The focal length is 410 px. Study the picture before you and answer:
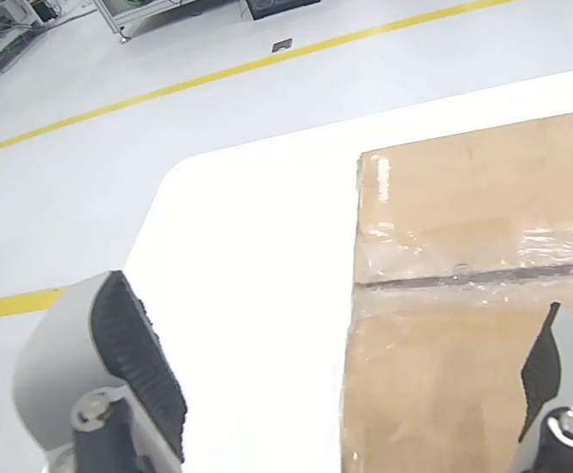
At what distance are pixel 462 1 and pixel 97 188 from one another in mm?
2063

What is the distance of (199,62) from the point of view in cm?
266.4

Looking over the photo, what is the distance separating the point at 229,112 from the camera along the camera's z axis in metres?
2.121

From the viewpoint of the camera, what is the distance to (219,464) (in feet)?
1.117

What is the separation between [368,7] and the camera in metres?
2.433

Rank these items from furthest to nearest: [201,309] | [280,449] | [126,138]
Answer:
[126,138] → [201,309] → [280,449]

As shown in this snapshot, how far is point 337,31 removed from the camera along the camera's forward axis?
2.359m

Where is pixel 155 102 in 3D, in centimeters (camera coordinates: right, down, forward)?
(-73.2, -74.9, 249.5)

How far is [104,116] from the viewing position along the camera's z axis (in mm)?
2613

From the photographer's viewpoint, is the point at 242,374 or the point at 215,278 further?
the point at 215,278

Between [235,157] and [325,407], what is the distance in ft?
1.405

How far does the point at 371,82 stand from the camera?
6.188 ft

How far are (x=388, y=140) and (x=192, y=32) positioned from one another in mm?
2940

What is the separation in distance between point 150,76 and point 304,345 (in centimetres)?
278.5

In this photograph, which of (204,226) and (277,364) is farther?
(204,226)

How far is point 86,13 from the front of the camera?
14.763 ft

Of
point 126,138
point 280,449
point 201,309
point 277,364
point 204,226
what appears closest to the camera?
point 280,449

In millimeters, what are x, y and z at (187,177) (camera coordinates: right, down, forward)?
(-152, -89, 669)

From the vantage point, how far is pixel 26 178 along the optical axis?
7.944 ft

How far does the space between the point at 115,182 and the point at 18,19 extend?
12.005 ft

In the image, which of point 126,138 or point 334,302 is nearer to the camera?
point 334,302

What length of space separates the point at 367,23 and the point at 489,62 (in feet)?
2.742

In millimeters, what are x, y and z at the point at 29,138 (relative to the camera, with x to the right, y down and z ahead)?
(-1600, -606, 2795)
